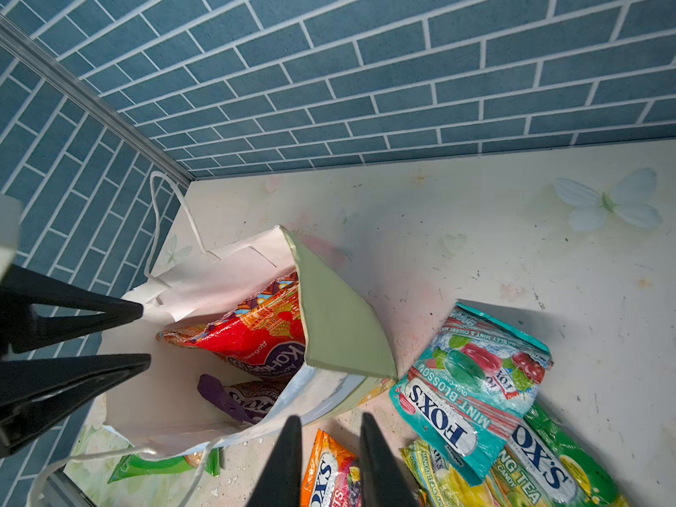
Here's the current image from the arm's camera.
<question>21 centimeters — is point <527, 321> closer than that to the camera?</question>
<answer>no</answer>
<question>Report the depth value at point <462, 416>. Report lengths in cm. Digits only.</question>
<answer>32.0</answer>
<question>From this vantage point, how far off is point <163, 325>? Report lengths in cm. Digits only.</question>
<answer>31.1</answer>
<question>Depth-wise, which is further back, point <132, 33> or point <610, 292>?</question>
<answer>point <132, 33></answer>
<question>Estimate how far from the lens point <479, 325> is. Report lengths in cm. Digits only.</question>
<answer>36.3</answer>
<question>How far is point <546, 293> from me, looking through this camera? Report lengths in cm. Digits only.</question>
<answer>38.0</answer>
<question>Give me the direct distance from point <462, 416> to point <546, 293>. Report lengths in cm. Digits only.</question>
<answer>18.6</answer>
